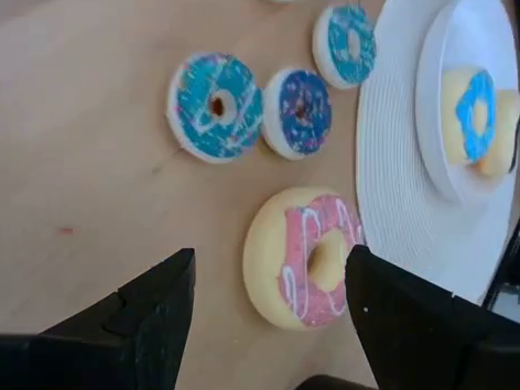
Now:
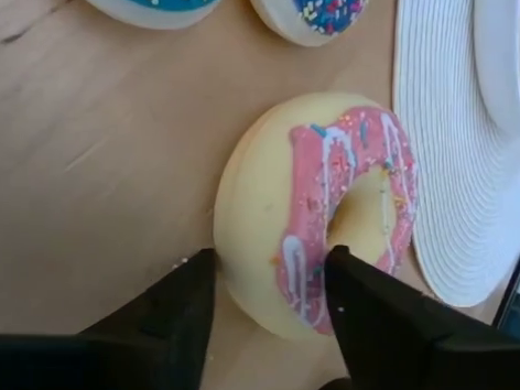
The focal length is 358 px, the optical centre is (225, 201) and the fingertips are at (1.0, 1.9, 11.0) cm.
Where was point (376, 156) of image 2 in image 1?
[333, 223]
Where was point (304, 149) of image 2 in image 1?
[292, 219]
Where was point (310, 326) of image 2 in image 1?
[298, 319]
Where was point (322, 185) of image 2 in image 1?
[302, 239]
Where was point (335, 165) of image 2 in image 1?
[309, 228]
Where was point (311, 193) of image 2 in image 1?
[297, 243]
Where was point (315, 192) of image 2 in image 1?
[299, 242]
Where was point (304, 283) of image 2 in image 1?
[295, 291]
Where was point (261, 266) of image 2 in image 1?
[270, 281]
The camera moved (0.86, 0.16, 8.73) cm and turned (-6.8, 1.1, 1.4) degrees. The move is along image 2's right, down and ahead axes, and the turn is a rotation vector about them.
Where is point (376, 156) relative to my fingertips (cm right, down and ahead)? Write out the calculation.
In image 1: (333, 223)
Lens distortion: small
With the camera's turn undone = (333, 223) rotated by (6.8, -1.1, -1.4) degrees = (326, 178)
Parallax in x = 326 − 376 = -50 px
Pixels from centre = 326 − 225 = 101 px
Depth = (focal length × move right − pixels from centre × move ahead) / parallax = (358 × 0.86 − 101 × 8.73) / (-50) = (307.88 − 881.73) / (-50) = -573.85 / (-50) = 11.5 cm
Right of the camera = (x − centre x) × depth / focal length = (376 − 225) × 11.5 / 358 = 4.9 cm
Down from the camera = (y − centre y) × depth / focal length = (156 − 201) × 11.5 / 358 = -1.4 cm
Offset = (right, down, depth) − fingertips = (4.9, -1.4, 11.5) − (1.0, 1.9, 11.0) = (3.9, -3.3, 0.5) cm
Between the fingers? no
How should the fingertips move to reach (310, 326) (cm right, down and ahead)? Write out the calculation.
In image 1: (298, 319)
Lens distortion: small
With the camera's turn undone = (298, 319) rotated by (6.8, -1.1, -1.4) degrees = (291, 271)
Parallax in y = 271 − 326 = -55 px
Pixels from centre = 271 − 201 = 70 px
Depth = (focal length × move down − pixels from centre × move ahead) / parallax = (358 × 0.16 − 70 × 8.73) / (-55) = (57.28 − 611.1) / (-55) = -553.82 / (-55) = 10.1 cm
Right of the camera = (x − centre x) × depth / focal length = (310 − 225) × 10.1 / 358 = 2.4 cm
Down from the camera = (y − centre y) × depth / focal length = (326 − 201) × 10.1 / 358 = 3.5 cm
Offset = (right, down, depth) − fingertips = (2.4, 3.5, 10.1) − (1.0, 1.9, 11.0) = (1.4, 1.6, -0.9) cm
Between the fingers? maybe
